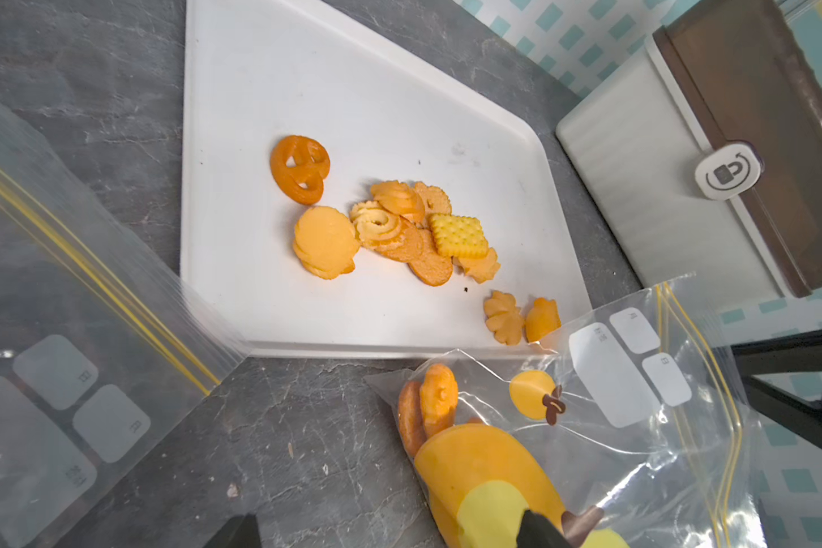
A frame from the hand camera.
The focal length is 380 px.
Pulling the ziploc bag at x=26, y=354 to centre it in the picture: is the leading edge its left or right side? Right
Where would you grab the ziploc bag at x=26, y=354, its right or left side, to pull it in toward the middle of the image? Right
